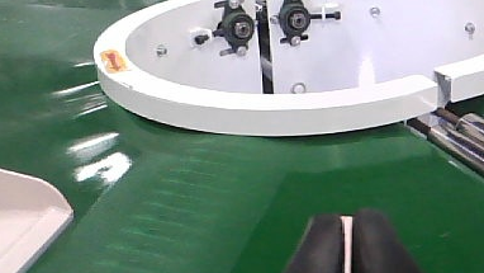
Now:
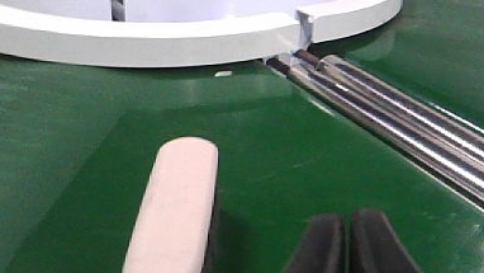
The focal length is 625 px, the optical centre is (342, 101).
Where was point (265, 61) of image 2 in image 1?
[406, 123]
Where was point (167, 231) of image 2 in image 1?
out of view
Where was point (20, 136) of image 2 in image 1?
[198, 206]
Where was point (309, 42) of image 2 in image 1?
[447, 100]
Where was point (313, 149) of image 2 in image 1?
[458, 216]
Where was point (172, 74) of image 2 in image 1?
[322, 140]
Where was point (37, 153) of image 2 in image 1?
[212, 222]
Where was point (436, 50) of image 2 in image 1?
out of view
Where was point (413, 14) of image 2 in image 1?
out of view
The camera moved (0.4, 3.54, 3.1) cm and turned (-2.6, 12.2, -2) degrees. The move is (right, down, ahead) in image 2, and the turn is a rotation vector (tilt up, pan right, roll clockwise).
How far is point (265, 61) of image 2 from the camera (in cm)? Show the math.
In image 1: (406, 123)
Lens distortion: small
Without the rotation = (406, 123) rotated by (2.6, -12.2, 2) degrees = (272, 94)
Disparity in y = 94 - 61 = 33 px
Pixels from centre = 94 - 101 = -7 px
Depth = (focal length * move down - pixels from centre * move ahead) / disparity = (625 * 3.54 - (-7) * 3.1) / 33 = (2212.5 - (-21.7)) / 33 = 2234.2 / 33 = 67.7 cm
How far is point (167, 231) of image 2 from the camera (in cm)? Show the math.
In image 1: out of view, so can't triangulate
Estimated depth: about 32.3 cm
